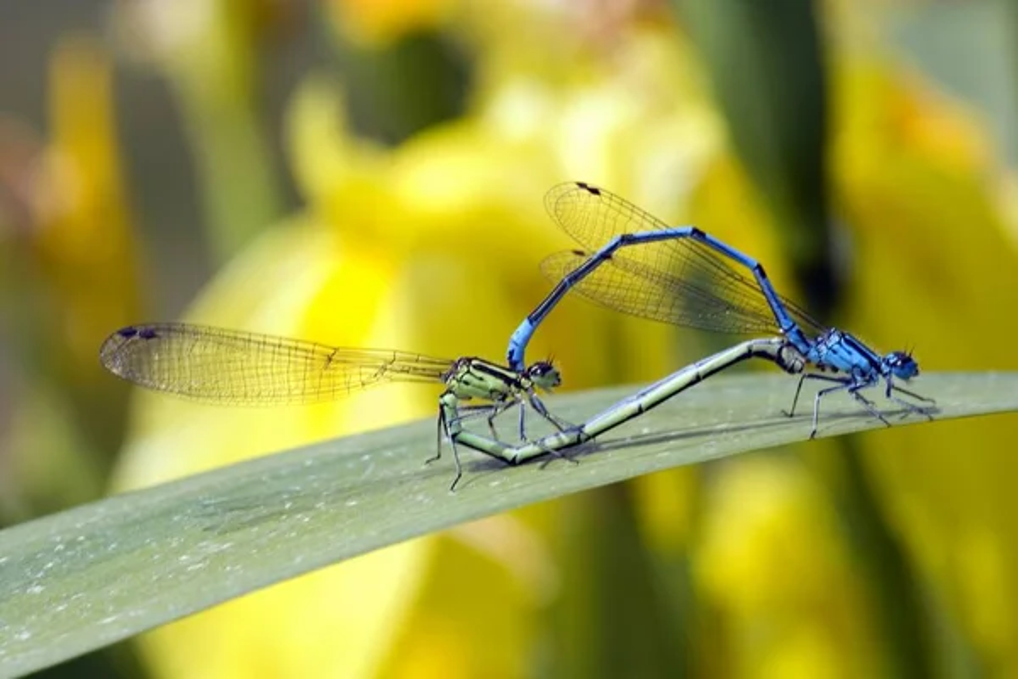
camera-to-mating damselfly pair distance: 13.3 centimetres
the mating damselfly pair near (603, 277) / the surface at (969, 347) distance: 3.5 centimetres
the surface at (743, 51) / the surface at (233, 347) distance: 3.6 centimetres
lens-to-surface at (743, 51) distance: 13.8 centimetres
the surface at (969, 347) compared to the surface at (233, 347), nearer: the surface at (233, 347)
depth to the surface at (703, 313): 13.3 centimetres
